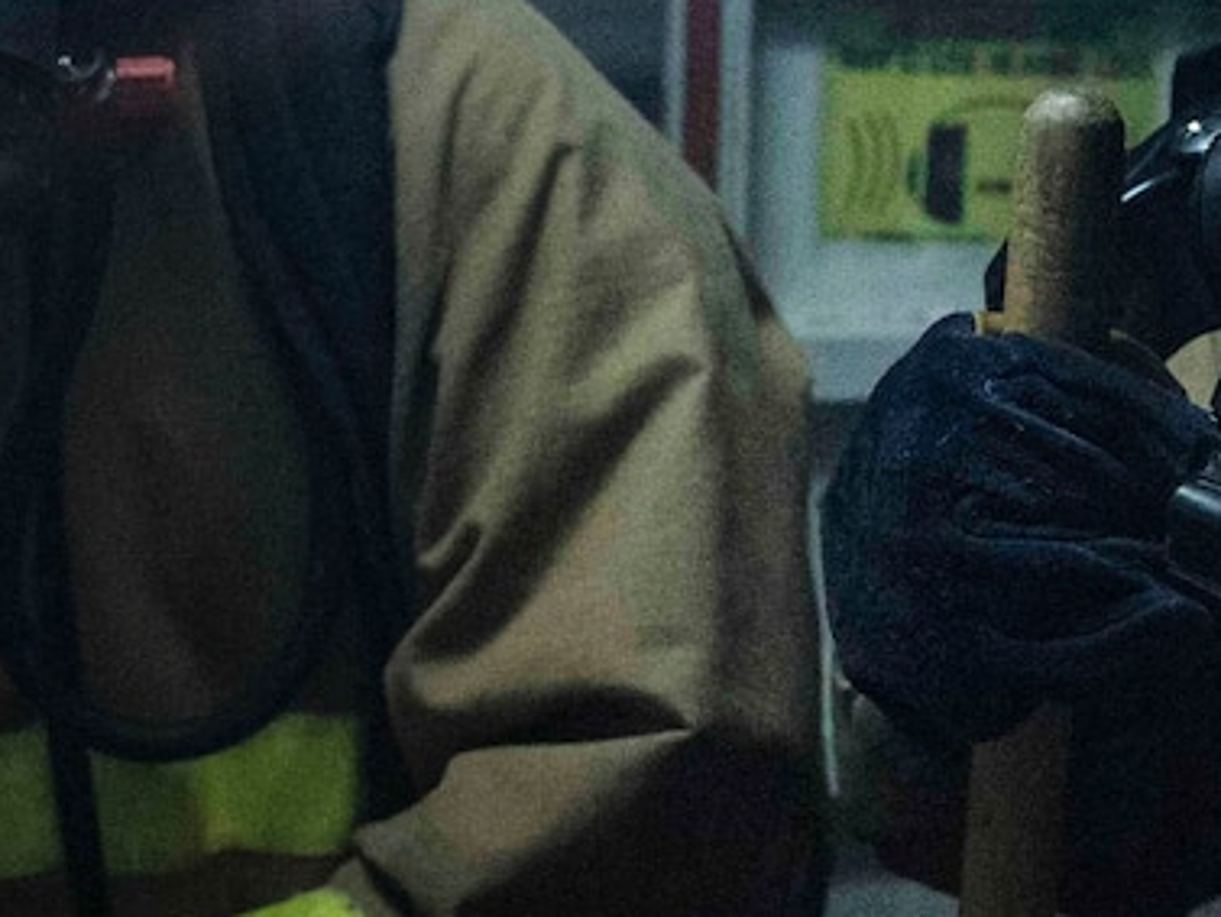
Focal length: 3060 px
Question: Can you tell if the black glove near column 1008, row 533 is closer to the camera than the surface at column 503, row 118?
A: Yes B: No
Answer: A

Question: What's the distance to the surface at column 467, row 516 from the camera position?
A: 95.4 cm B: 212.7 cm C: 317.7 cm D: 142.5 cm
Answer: A

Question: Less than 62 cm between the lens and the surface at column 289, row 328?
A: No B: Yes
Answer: A

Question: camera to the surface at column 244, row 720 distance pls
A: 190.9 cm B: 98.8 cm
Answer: B

